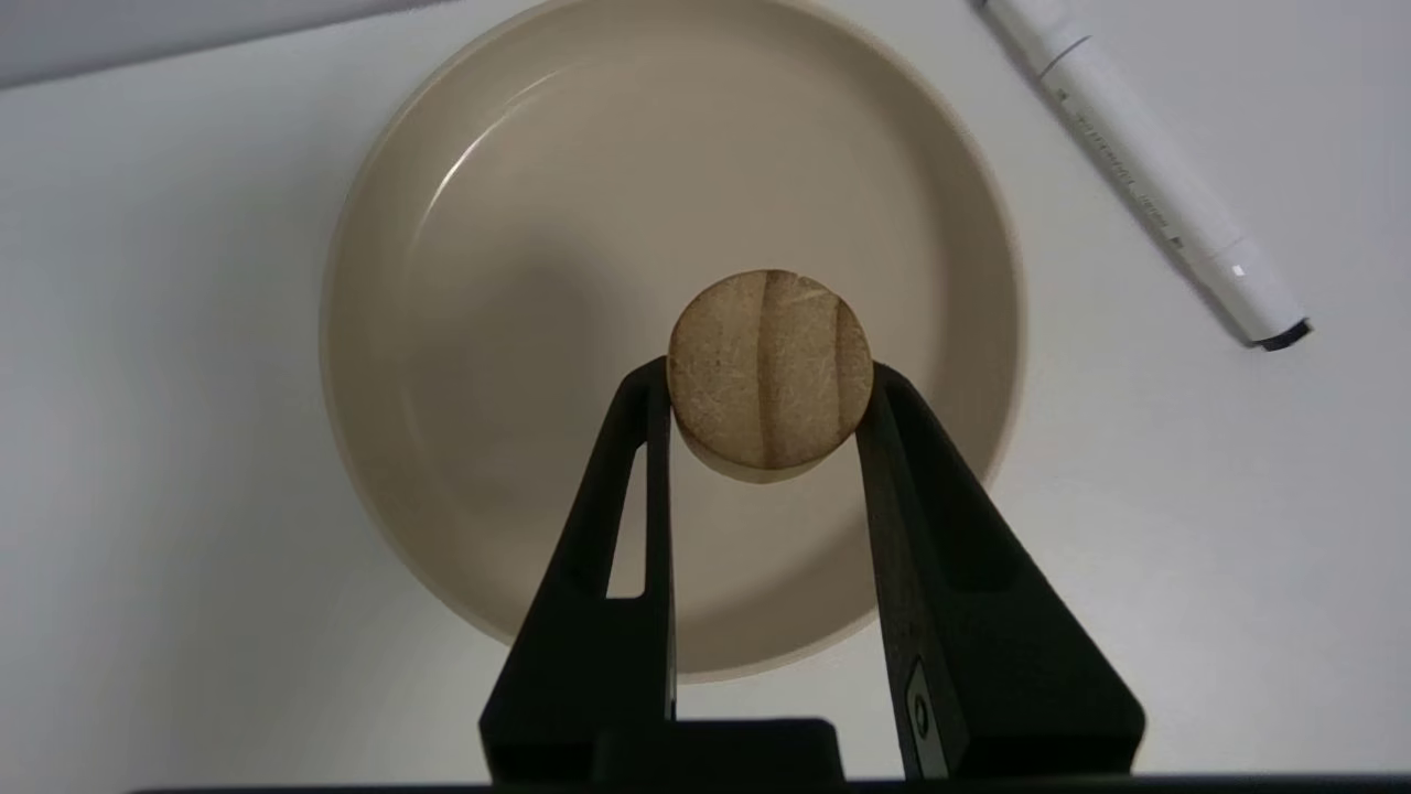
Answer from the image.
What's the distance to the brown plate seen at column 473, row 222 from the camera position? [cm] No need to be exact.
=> about 24 centimetres
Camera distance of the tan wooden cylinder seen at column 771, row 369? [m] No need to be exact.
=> about 0.11 metres
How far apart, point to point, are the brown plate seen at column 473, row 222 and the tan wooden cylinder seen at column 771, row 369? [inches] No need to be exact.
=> about 7 inches
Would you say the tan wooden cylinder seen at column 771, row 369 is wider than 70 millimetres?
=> no
